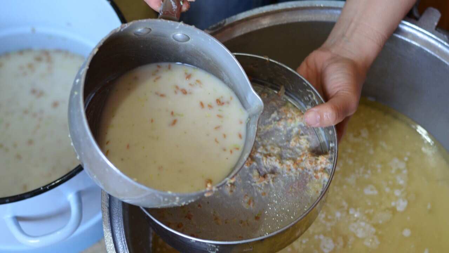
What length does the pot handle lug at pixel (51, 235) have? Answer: 0.095 meters
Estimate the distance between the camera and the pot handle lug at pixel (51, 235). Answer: 0.838 meters
